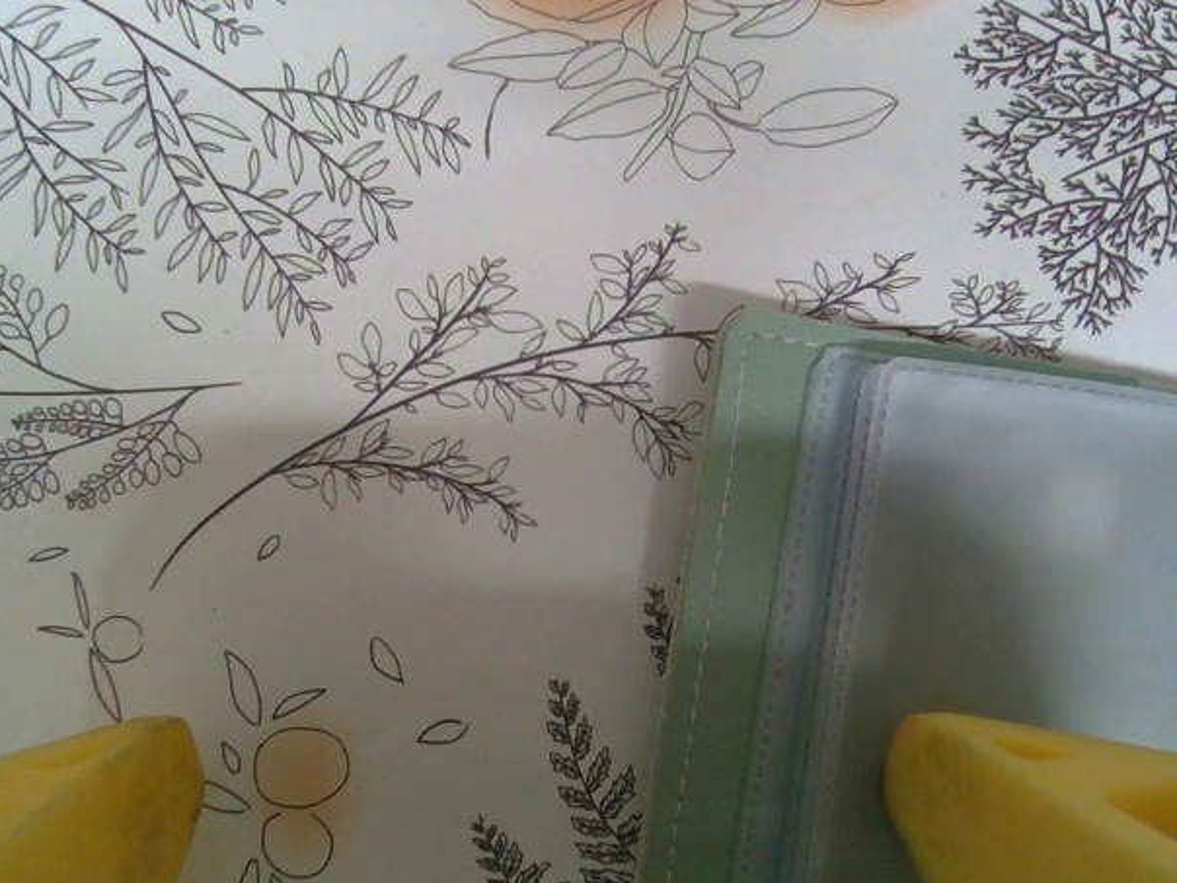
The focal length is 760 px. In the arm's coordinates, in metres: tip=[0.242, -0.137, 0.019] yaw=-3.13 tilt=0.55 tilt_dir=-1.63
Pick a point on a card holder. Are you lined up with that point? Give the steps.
Card holder: pixel (739, 646)
Where the gripper would land: (571, 730)
Error right in the picture ≈ 0.022 m
Error up in the picture ≈ 0.012 m
Picture right, in the arm's axes = (cos(yaw), sin(yaw)) = (cos(-3.13), sin(-3.13)) = (-1.000, -0.012)
Picture up, in the arm's axes = (-sin(yaw), cos(yaw)) = (0.012, -1.000)
Move = error right · picture right + error up · picture up = 0.022 · (-1.000, -0.012) + 0.012 · (0.012, -1.000) = (-0.022, -0.012) m
Target = tip + move = (0.242, -0.137) + (-0.022, -0.012) = (0.220, -0.149) m
Length of the move = √((-0.022)² + (-0.012)²) = 0.025 m
Lined up (within 0.02 m)? 0.025 ≥ 0.02, so no
